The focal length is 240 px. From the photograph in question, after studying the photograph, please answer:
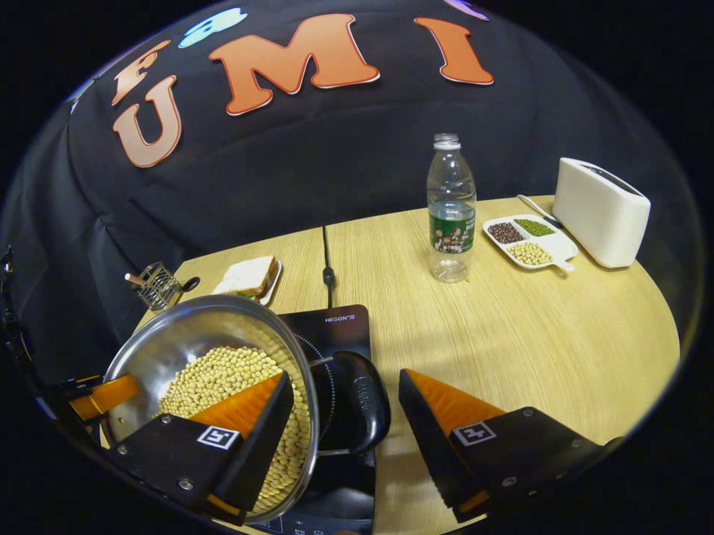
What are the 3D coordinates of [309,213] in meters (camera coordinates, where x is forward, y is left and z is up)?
(0.566, 0.117, 0.151)

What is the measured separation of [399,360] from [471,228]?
0.618 ft

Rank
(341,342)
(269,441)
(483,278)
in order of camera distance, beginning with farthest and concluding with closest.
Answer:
(483,278) → (341,342) → (269,441)

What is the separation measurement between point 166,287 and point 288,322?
35.1 centimetres

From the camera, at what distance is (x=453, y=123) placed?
16.77 inches

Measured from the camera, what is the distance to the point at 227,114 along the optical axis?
36.0 cm

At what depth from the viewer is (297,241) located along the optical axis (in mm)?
508

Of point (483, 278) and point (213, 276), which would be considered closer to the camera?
point (483, 278)

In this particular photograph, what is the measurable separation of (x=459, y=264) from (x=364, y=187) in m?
0.337

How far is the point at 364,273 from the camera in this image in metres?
0.374

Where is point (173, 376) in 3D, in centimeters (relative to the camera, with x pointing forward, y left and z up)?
(17.8, 19.9, -13.6)

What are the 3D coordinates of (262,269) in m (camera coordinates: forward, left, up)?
(0.370, 0.154, -0.003)

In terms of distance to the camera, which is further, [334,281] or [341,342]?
[334,281]

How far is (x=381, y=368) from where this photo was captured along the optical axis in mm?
229

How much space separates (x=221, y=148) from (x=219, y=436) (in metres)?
0.584

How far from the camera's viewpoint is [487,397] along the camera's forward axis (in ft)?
0.557

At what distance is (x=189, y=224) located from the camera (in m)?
0.528

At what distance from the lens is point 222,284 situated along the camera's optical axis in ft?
1.136

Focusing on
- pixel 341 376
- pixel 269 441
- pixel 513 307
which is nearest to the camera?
pixel 269 441

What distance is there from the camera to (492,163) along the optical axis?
0.484 m

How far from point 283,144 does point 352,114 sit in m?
0.166

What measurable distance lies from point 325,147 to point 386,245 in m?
0.281

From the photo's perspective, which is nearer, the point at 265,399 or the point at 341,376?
the point at 265,399
